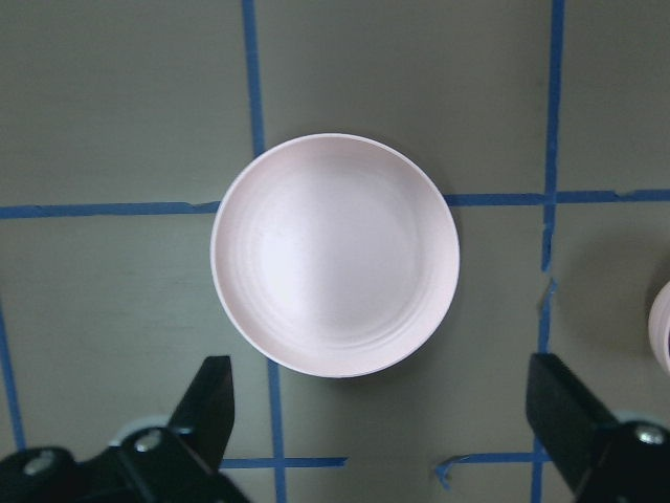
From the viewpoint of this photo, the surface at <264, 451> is 449 millimeters away.
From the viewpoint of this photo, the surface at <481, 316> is 424 millimeters away.
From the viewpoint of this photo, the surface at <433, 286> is 402 millimeters away.
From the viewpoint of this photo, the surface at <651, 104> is 391 millimeters away.
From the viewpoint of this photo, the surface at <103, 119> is 396 millimeters away.
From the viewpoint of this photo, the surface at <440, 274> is 398 millimeters away.
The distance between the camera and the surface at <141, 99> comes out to 393 millimeters.
